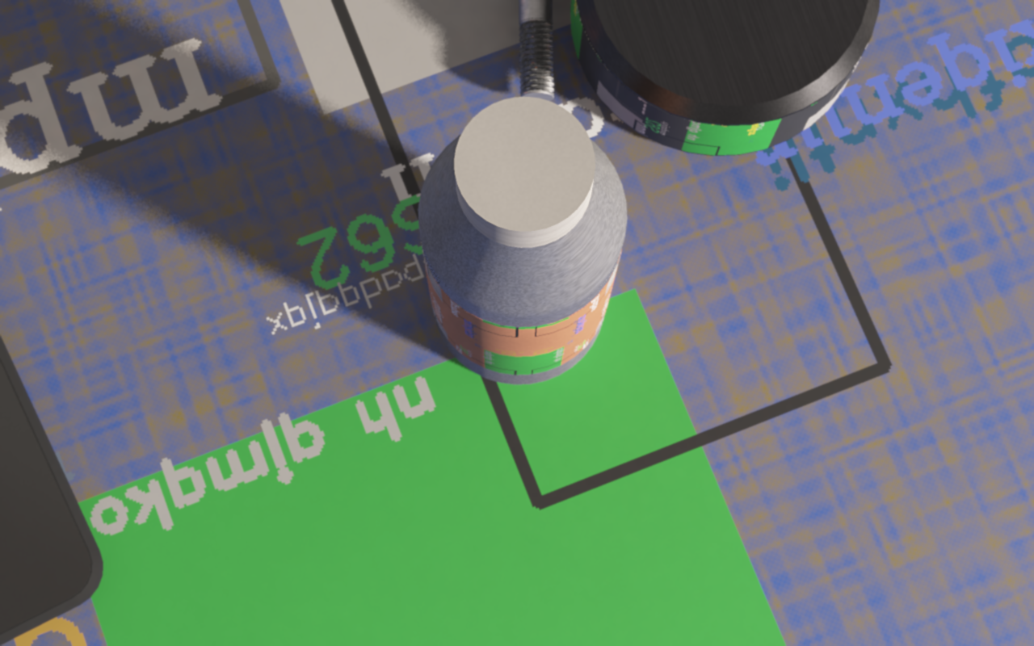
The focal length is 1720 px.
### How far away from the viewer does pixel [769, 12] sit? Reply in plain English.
46.8cm, roughly.

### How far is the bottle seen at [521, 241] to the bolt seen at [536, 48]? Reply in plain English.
About 13.4cm, straight-line.

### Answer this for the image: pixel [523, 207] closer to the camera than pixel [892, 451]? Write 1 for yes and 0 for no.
1

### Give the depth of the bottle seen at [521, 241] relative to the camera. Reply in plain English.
Maybe 36.9cm.

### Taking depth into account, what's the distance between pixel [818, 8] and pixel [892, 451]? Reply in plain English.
It comes to 12.4cm.

